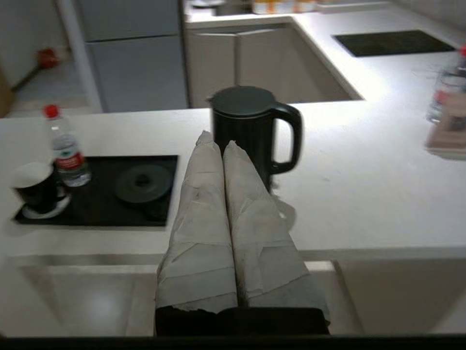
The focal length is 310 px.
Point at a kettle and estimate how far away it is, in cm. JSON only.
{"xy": [249, 128], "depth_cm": 57.9}
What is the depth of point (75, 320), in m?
1.426
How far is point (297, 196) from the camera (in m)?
0.706
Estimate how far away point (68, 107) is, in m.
3.074
